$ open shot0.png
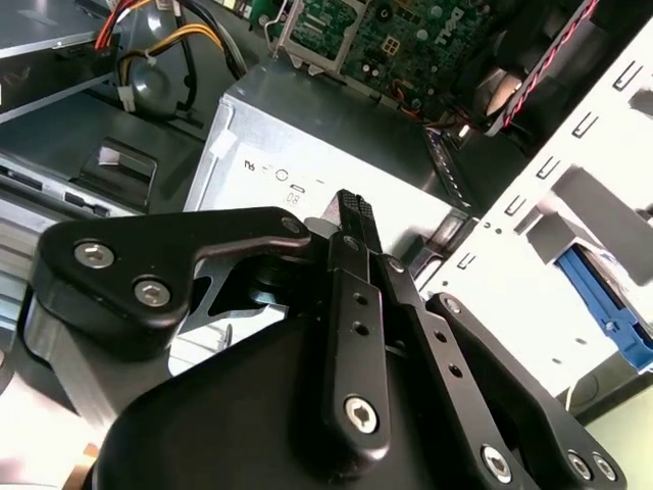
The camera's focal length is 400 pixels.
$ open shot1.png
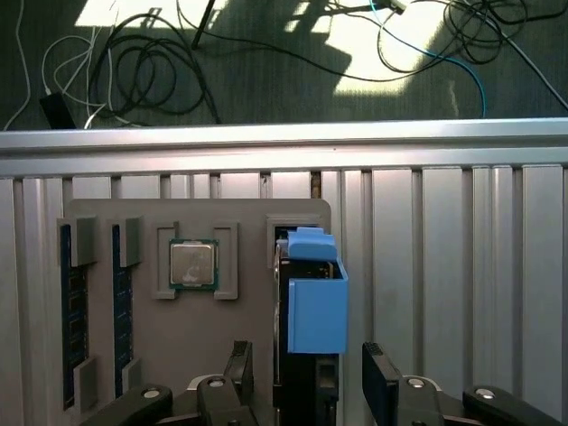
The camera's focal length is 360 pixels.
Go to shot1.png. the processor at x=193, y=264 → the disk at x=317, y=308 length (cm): 16.1
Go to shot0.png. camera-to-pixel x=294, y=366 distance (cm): 7.7
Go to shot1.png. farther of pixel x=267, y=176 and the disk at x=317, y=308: pixel x=267, y=176
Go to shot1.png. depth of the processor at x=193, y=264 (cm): 26.4
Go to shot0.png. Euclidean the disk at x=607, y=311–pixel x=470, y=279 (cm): 15.9
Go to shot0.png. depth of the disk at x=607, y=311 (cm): 29.9
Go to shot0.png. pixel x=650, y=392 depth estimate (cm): 164.8
